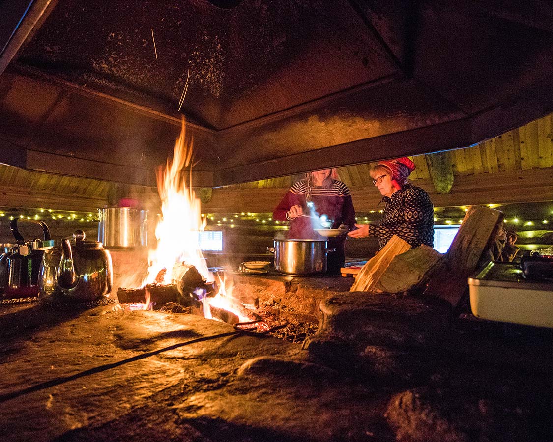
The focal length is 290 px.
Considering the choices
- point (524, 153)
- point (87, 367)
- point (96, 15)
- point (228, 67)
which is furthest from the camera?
point (524, 153)

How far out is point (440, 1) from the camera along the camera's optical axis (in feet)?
5.00

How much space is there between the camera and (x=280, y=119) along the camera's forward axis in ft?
8.91

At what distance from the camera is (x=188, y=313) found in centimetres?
256

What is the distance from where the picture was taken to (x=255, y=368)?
4.14ft

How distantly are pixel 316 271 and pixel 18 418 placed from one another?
250 centimetres

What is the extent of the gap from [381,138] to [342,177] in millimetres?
5464

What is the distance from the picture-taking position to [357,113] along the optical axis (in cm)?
241

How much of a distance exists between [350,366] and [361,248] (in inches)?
266

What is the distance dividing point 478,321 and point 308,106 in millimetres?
1975

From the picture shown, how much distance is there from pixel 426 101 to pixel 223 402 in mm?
2280

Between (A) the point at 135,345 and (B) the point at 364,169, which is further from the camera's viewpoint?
(B) the point at 364,169

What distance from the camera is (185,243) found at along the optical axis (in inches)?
151

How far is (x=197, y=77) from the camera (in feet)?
8.00

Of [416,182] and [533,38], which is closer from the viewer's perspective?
[533,38]

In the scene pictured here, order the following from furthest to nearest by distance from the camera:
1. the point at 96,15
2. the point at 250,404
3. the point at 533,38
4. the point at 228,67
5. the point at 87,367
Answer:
the point at 228,67
the point at 96,15
the point at 533,38
the point at 87,367
the point at 250,404

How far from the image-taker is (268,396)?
1079 millimetres

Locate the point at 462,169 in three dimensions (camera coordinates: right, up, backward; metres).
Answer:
(4.27, 1.18, -6.74)

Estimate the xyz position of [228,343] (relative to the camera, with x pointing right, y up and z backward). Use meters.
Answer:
(-0.25, -0.65, -1.56)

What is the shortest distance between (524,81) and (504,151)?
17.6 ft

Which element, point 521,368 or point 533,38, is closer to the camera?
point 521,368

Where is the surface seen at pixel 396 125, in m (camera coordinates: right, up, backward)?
(0.97, 0.77, -2.36)

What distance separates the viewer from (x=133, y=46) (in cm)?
207
